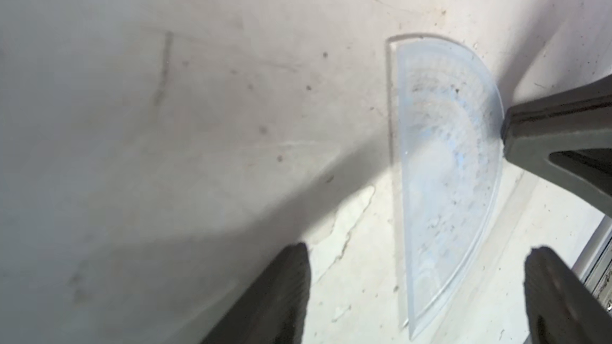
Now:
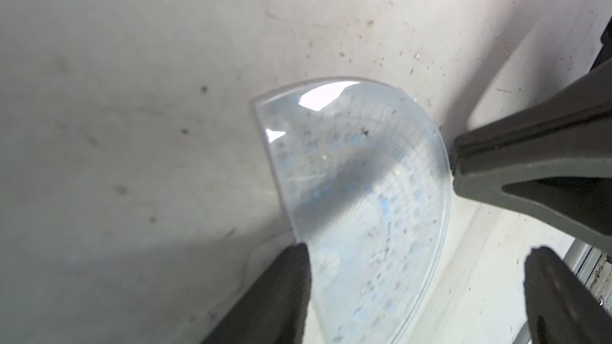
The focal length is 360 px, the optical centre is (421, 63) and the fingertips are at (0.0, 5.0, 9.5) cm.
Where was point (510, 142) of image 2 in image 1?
[560, 113]
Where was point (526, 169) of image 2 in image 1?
[574, 137]
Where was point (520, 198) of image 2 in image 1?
[565, 170]
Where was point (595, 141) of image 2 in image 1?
out of view
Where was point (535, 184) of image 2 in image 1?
[579, 163]
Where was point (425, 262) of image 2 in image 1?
[477, 224]
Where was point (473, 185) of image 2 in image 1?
[523, 149]
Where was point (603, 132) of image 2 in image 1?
out of view
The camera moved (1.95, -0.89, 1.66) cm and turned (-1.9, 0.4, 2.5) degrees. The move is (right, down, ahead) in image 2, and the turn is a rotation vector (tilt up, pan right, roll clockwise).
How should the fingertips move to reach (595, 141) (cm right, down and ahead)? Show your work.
In image 1: out of view, so can't triangulate
Depth ≈ 11.3 cm
Right of the camera ≈ 5.5 cm
Down from the camera ≈ 2.3 cm
Offset = (right, down, depth) - fingertips = (5.5, 2.3, 11.3) - (0.0, 5.0, 9.5) = (5.5, -2.7, 1.8) cm
Between the fingers? no
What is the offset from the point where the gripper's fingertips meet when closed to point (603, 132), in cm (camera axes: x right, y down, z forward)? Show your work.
In image 1: out of view, so can't triangulate
Depth ≈ 11.4 cm
Right of the camera ≈ 5.8 cm
Down from the camera ≈ 2.0 cm
Offset = (right, down, depth) - fingertips = (5.8, 2.0, 11.4) - (0.0, 5.0, 9.5) = (5.8, -3.0, 1.9) cm
Between the fingers? no
